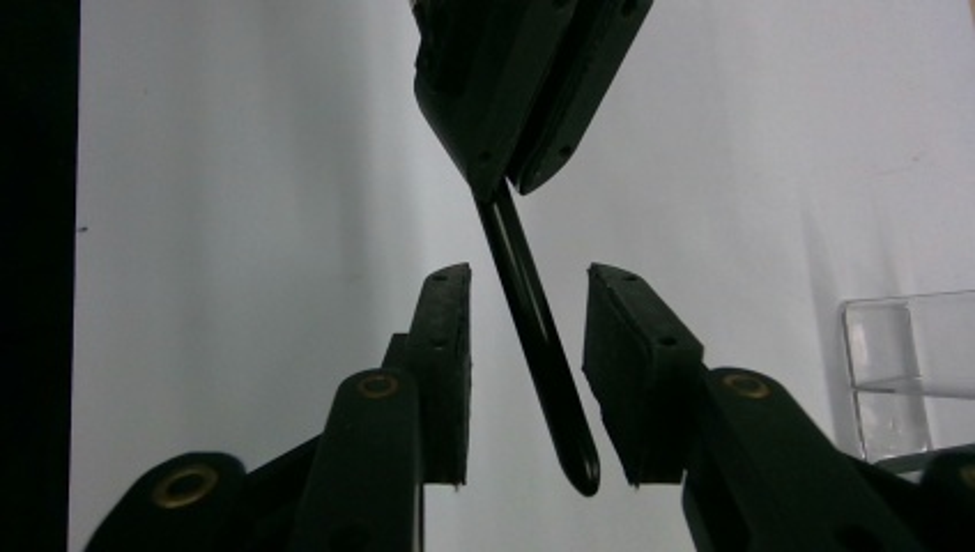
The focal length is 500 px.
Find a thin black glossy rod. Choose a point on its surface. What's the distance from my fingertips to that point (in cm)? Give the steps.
Where the fingertips would meet: pixel (525, 314), depth ≈ 11.2 cm
Thin black glossy rod: pixel (500, 215), depth ≈ 9.9 cm
Forward = object depth - fingertip depth = 9.9 - 11.2 = -1.3 cm
Right of the fingertips ≈ -0.6 cm
Down from the fingertips ≈ -2.1 cm
Distance = √(forward² + right² + down²) = √((-1.3)² + (-0.6)² + (-2.1)²) = 2.5 cm
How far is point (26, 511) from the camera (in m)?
0.122
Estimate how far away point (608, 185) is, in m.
0.204
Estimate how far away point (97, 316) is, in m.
0.132
